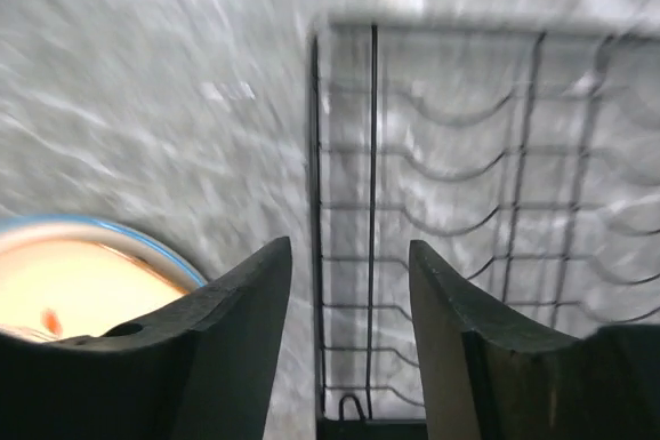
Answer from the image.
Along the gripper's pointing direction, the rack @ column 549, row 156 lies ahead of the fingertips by 12.4 centimetres.
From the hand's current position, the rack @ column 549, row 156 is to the right.
